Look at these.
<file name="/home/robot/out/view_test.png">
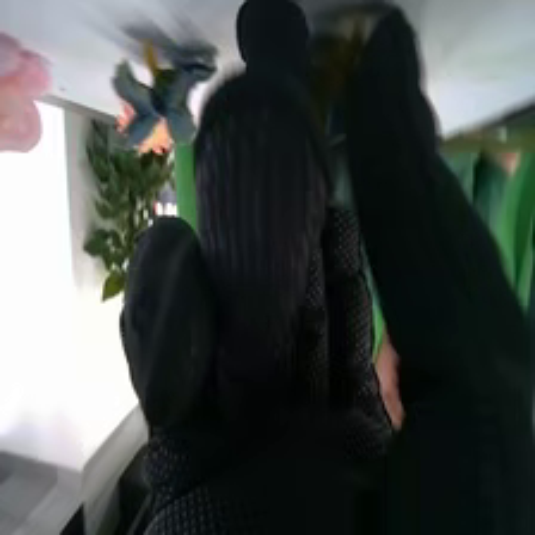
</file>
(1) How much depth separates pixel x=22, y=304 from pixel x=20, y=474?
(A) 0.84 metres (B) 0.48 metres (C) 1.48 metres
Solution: (B)
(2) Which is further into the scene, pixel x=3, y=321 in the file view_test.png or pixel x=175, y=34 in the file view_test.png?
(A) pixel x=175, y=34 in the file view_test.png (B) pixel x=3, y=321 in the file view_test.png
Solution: (B)
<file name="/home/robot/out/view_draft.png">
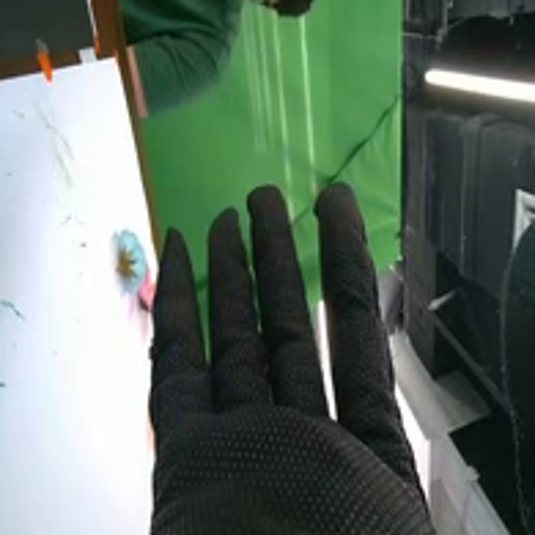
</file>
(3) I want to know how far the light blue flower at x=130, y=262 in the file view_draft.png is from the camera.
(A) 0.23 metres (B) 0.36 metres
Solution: (B)
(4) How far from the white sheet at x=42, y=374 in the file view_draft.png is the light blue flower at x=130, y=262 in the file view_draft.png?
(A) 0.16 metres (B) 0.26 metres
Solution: (A)
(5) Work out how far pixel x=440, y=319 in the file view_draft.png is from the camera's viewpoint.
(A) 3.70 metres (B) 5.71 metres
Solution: (A)
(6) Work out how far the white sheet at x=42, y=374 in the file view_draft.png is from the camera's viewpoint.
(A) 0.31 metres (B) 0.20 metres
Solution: (B)
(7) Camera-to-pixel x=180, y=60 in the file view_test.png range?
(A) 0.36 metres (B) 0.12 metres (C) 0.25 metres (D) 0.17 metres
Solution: (B)
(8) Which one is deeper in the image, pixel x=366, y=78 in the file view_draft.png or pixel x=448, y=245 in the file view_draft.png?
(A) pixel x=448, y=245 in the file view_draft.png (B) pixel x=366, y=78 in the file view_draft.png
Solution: (A)
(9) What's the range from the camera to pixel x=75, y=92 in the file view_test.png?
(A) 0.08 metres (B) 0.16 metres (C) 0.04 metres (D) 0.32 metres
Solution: (B)
